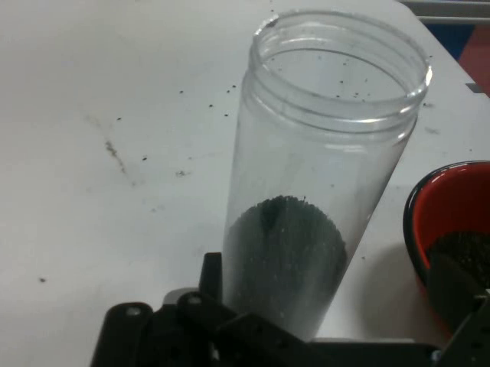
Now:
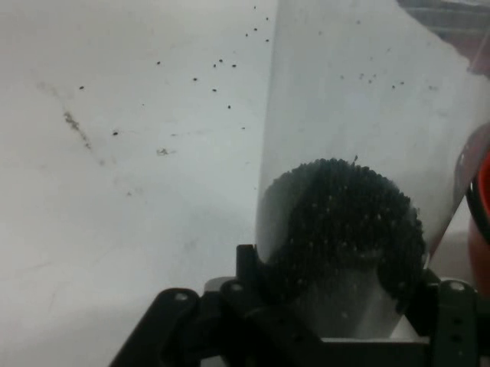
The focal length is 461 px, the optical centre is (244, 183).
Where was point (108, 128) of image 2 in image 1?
[139, 154]
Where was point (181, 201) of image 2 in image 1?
[193, 215]
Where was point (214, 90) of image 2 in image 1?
[226, 115]
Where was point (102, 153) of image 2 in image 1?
[133, 176]
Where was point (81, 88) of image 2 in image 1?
[118, 119]
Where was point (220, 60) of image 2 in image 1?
[234, 86]
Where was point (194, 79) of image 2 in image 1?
[210, 106]
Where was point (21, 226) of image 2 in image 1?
[75, 237]
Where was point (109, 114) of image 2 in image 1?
[139, 141]
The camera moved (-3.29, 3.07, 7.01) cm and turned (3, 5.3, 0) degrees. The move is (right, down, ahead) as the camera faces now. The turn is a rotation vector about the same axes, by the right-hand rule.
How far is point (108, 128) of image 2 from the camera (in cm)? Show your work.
Match in image 1: (139, 154)
Lens distortion: small
With the camera's turn undone = (139, 154) rotated by (-3, -5.3, 0) degrees = (93, 178)
Shift in y = 178 − 128 = 50 px
Pixels from centre = 178 − 183 = -5 px
Depth = (focal length × move down − pixels from centre × move ahead) / shift = (461 × 3.07 − (-5) × 7.01) / 50 = (1415.27 − (-35.05)) / 50 = 1450.32 / 50 = 29.0 cm
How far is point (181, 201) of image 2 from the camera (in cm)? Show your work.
Match in image 1: (193, 215)
Lens distortion: small
With the camera's turn undone = (193, 215) rotated by (-3, -5.3, 0) degrees = (149, 240)
Shift in y = 240 − 201 = 39 px
Pixels from centre = 240 − 183 = 57 px
Depth = (focal length × move down − pixels from centre × move ahead) / shift = (461 × 3.07 − 57 × 7.01) / 39 = (1415.27 − 399.57) / 39 = 1015.7 / 39 = 26.0 cm
